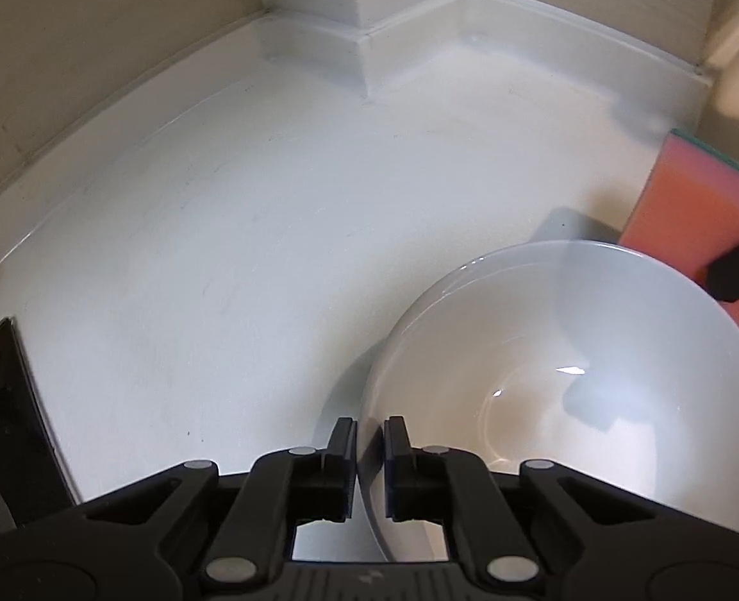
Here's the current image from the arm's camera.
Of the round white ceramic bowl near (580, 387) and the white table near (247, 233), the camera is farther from the white table.
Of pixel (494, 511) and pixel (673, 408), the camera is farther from pixel (673, 408).
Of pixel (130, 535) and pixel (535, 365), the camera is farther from pixel (535, 365).
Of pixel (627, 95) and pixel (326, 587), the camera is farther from pixel (627, 95).
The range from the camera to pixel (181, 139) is 407mm.
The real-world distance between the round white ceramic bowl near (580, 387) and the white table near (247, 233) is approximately 233mm.
